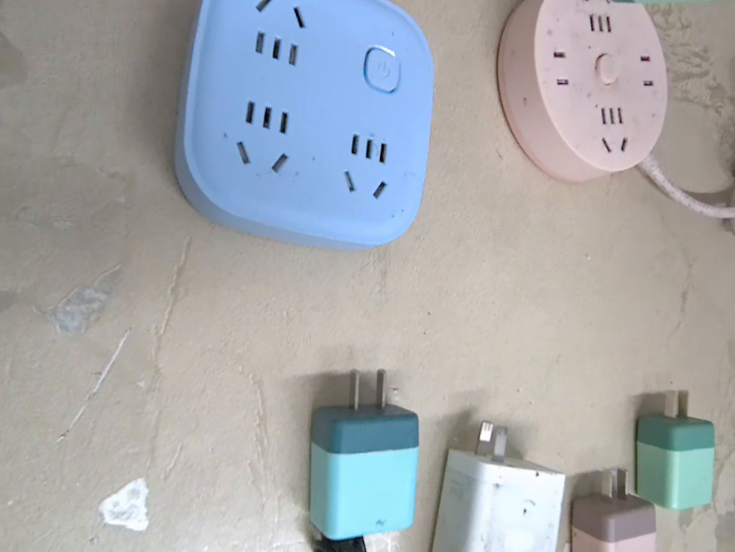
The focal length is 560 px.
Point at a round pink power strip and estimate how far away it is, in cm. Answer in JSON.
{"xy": [580, 63], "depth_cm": 28.6}
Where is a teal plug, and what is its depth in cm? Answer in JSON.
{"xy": [364, 438], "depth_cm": 22.5}
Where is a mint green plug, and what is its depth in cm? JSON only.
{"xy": [674, 449], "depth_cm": 32.1}
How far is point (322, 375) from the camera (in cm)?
23.9
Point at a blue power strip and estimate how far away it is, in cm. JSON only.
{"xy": [308, 77], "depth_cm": 20.1}
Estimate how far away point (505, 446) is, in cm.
26.9
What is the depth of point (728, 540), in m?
0.392
